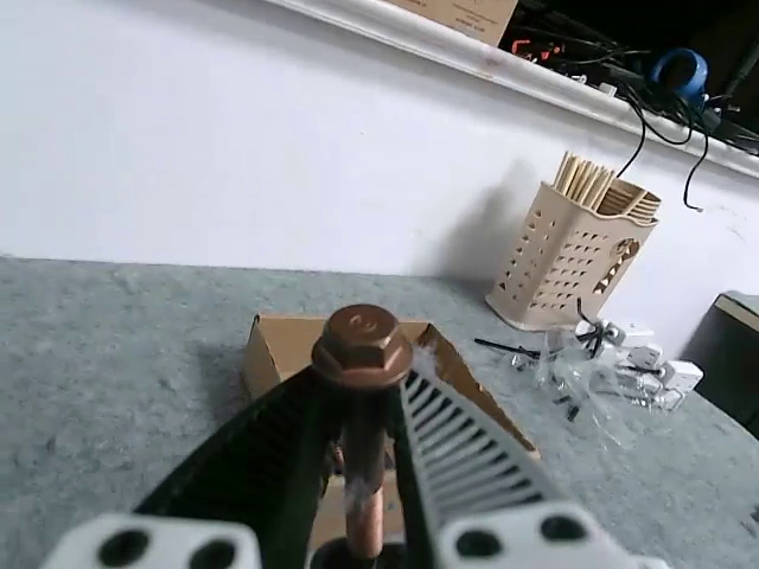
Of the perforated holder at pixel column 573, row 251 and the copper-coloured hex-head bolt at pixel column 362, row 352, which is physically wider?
The perforated holder.
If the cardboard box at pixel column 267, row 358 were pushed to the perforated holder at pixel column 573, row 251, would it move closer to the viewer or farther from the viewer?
Farther.
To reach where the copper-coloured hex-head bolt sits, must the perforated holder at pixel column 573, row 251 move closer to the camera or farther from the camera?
Closer.
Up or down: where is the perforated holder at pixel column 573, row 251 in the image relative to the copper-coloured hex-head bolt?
Up.
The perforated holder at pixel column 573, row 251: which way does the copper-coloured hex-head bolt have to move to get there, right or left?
Right.
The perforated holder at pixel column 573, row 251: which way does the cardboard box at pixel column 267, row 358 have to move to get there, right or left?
Right.
